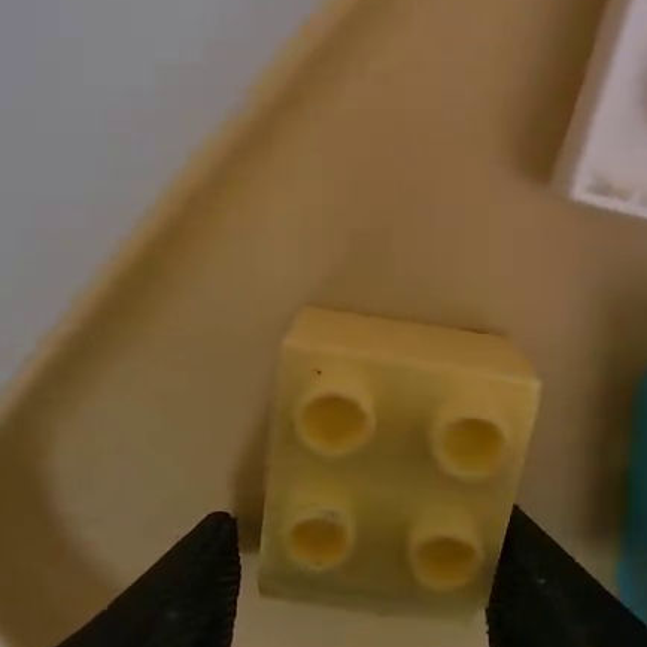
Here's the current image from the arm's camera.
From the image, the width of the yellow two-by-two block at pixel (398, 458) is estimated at 0.032 meters.
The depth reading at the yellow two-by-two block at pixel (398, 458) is 0.072 meters.
